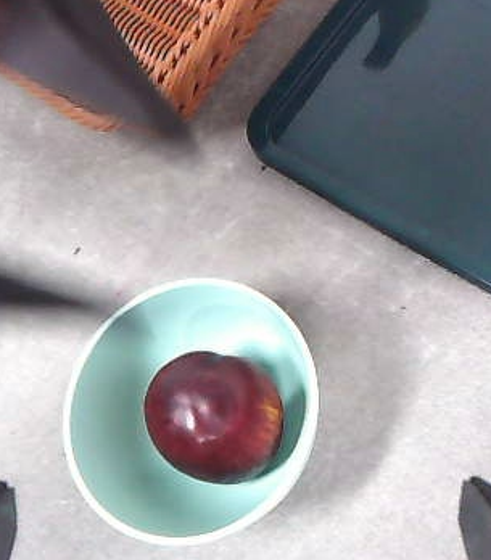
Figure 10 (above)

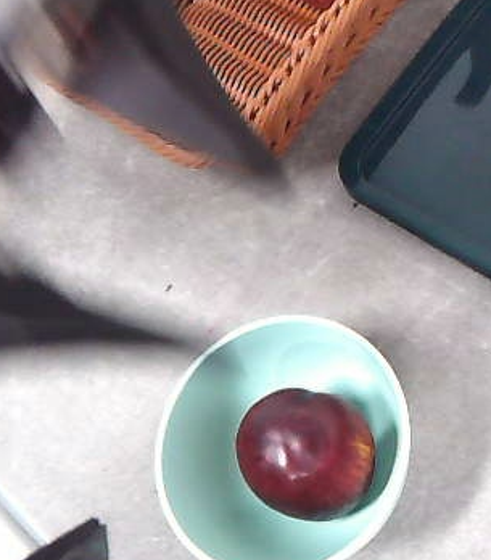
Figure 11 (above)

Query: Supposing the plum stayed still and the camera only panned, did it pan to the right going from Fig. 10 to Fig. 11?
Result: no
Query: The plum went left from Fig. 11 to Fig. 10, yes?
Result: yes
